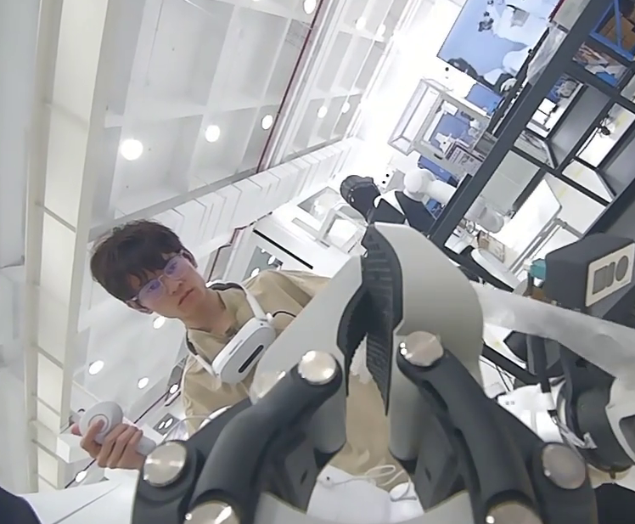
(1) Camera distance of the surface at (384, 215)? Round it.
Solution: 175 cm.
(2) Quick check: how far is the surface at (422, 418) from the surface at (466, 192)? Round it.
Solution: 68 cm.
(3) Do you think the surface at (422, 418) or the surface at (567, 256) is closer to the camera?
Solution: The surface at (422, 418).
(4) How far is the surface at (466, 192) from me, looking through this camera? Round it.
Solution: 71 cm.
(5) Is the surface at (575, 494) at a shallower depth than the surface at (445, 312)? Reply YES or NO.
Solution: YES.
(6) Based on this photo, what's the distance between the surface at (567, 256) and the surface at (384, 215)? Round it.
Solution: 151 cm.
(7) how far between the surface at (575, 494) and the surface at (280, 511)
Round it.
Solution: 5 cm.
